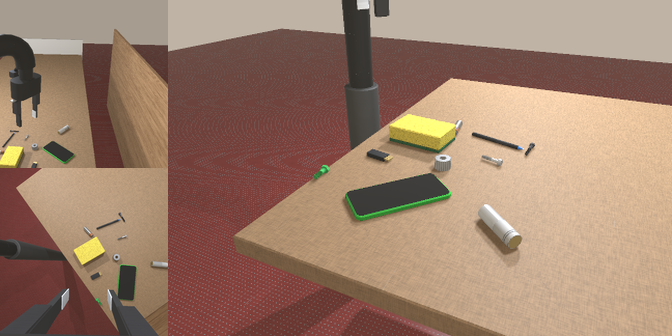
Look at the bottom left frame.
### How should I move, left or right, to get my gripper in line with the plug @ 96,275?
right

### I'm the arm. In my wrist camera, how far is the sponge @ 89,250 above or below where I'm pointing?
up by 4 inches

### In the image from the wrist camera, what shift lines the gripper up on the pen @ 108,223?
right by 3 inches, up by 8 inches

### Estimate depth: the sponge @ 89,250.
15 inches

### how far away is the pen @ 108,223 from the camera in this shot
16 inches

